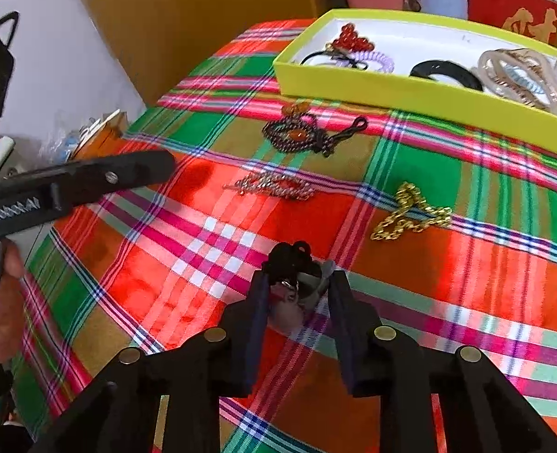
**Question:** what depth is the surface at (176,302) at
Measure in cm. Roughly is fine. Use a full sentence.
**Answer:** The distance between the lens and the surface at (176,302) is 16 cm.

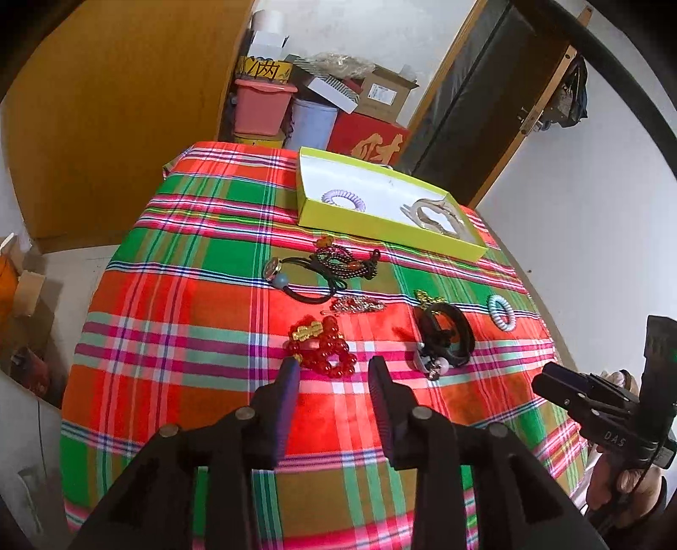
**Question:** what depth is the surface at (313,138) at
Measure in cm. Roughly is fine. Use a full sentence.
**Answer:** The distance between the lens and the surface at (313,138) is 91 cm.

